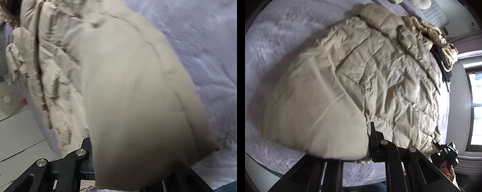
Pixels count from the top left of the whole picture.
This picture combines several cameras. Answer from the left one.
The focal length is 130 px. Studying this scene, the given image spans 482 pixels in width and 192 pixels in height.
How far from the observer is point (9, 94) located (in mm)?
1669

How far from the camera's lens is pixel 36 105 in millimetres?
497

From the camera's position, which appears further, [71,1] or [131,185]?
[71,1]

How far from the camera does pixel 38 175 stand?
5.3cm

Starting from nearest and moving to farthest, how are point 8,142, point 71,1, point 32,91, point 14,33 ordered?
point 71,1, point 14,33, point 32,91, point 8,142

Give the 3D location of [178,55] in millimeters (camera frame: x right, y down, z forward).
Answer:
(42, -27, 79)

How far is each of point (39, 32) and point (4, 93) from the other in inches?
89.86

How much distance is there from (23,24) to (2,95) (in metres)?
2.202

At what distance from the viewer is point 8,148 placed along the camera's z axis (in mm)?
1367

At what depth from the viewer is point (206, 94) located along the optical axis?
7.0 centimetres

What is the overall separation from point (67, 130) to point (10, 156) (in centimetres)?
203.9

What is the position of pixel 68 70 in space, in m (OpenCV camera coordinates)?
(-0.069, -0.036, 0.165)

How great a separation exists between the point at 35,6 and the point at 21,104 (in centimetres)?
239.9

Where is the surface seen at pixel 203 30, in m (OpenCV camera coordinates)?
(0.051, -0.038, 0.056)

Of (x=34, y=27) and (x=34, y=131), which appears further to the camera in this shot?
(x=34, y=131)

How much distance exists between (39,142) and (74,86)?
2.137 meters

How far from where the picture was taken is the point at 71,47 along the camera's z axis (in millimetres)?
146

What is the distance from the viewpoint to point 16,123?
1.725 metres

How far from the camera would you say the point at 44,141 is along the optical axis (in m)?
1.777

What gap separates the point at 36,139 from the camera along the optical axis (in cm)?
173.2

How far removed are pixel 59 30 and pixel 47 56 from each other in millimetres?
90

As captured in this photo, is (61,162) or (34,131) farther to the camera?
(34,131)

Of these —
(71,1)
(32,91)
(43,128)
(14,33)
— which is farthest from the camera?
(43,128)
